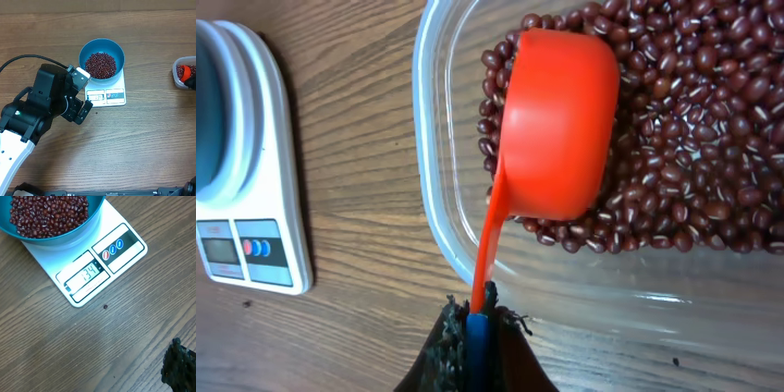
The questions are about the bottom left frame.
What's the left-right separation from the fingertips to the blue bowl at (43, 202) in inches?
Left by 1.8in.
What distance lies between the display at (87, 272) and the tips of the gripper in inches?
Roughly 8.7in.
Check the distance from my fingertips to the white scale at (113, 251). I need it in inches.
Roughly 9.5in.
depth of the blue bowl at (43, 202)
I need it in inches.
Roughly 11.7in.
